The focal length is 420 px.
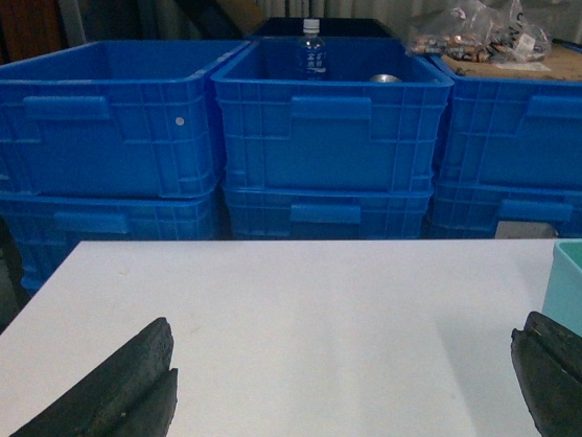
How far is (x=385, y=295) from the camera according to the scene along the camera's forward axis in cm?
49.4

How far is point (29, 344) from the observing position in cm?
44.2

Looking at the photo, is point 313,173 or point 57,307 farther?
point 313,173

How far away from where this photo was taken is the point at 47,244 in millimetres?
645

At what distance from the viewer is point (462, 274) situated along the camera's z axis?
1.720ft

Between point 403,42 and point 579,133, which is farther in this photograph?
point 403,42

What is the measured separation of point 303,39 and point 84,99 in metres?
0.466

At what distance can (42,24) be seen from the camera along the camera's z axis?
848mm

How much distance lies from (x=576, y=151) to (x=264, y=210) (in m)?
0.464

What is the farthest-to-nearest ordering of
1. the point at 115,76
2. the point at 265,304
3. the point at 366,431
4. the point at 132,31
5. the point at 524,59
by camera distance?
the point at 132,31 → the point at 115,76 → the point at 524,59 → the point at 265,304 → the point at 366,431

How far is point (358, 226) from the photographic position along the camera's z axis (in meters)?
0.641

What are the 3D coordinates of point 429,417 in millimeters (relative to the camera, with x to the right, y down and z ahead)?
(118, 169, 349)

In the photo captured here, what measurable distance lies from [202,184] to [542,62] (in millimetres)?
651

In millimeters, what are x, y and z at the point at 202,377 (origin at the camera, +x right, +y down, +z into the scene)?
(-83, 150, 397)

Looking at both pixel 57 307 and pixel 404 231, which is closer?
pixel 57 307

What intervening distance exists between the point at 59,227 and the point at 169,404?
58.5 centimetres

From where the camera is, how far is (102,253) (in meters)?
0.579

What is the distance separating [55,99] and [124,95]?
0.083 metres

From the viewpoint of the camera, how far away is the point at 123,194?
599 millimetres

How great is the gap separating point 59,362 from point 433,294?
406 millimetres

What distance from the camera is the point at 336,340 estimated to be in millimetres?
433

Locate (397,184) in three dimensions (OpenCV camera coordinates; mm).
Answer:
(155, -49, 608)

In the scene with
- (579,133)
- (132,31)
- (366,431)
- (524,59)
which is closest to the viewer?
(366,431)
